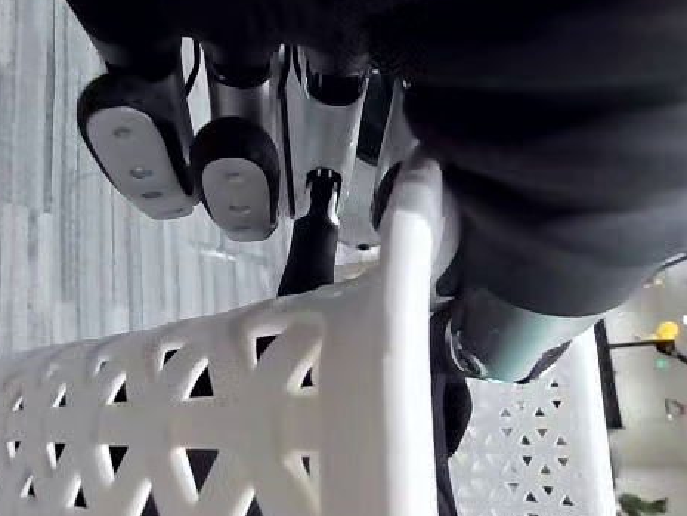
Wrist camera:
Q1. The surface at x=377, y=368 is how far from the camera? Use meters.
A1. 0.06

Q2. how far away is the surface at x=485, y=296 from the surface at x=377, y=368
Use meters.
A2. 0.03

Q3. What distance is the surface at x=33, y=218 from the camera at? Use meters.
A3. 0.67

